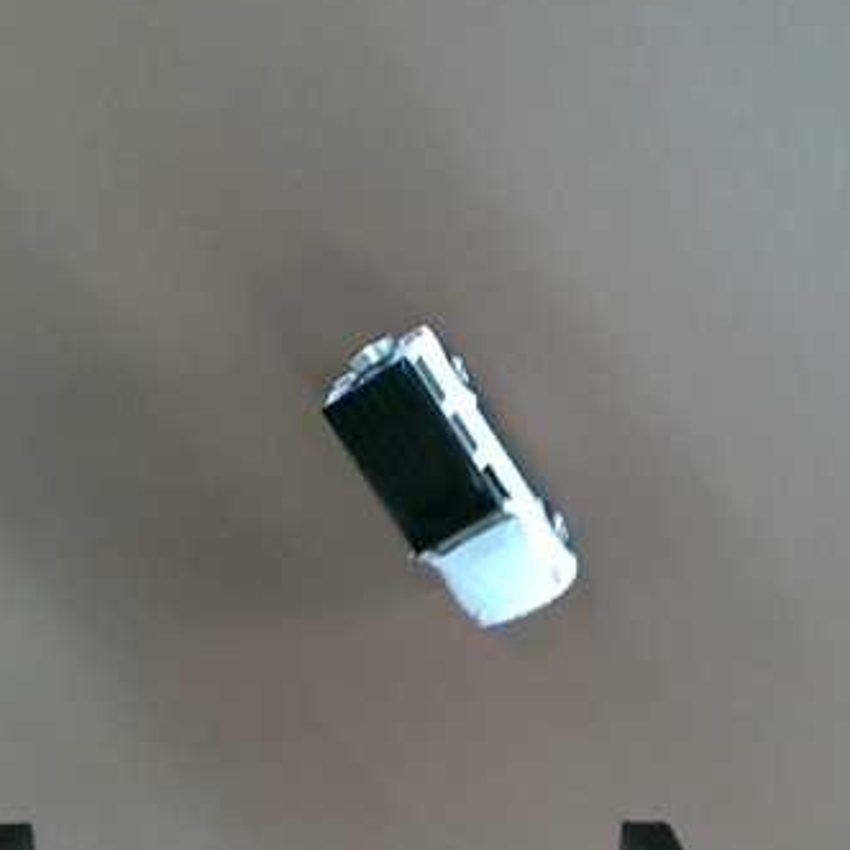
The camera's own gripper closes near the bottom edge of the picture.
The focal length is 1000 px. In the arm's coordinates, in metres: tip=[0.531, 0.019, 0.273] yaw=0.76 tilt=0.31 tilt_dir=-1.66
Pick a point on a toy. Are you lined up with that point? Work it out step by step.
Toy: at (446, 482)
Going straight down, the gripper lands at: (520, 426)
Gap right in the picture ≈ -0.022 m
Gap up in the picture ≈ -0.010 m
Picture right, in the arm's axes = (cos(yaw), sin(yaw)) = (cos(0.76), sin(0.76)) = (0.725, 0.689)
Picture up, in the arm's axes = (-sin(yaw), cos(yaw)) = (-0.689, 0.725)
Move = gap right × picture right + gap up × picture up = -0.022 × (0.725, 0.689) + (-0.010) × (-0.689, 0.725) = (-0.009, -0.022) m
Target = tip + move = (0.531, 0.019) + (-0.009, -0.022) = (0.522, -0.003) m
Length of the move = √((-0.009)² + (-0.022)²) = 0.024 m
Lined up (within 0.02 m)? 0.024 ≥ 0.02, so no
